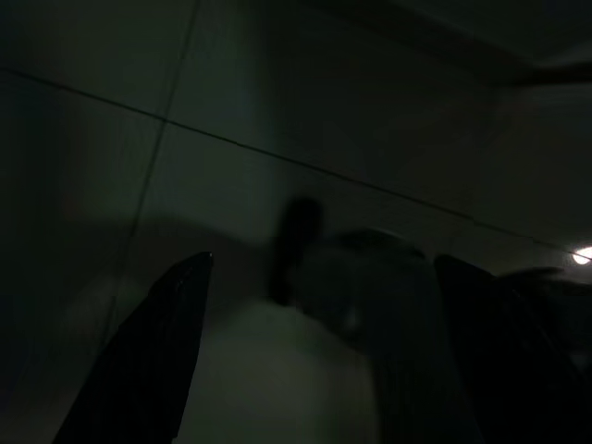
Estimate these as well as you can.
Query: What's the depth of the surface at x=235, y=129 in this frame?
Result: approximately 53.7 cm
Query: How far apart are the surface at x=235, y=129 and the surface at x=264, y=291 in real space, point to point?
Result: approximately 24.4 cm
Query: Need depth of the surface at x=177, y=132 from the camera.
Result: approximately 51.6 cm
Query: The surface at x=186, y=302 or the surface at x=178, y=158, which one's closer?
Result: the surface at x=186, y=302
Query: Taking 30 cm as the threshold, is the surface at x=339, y=181 beyond it from the camera?
Result: yes
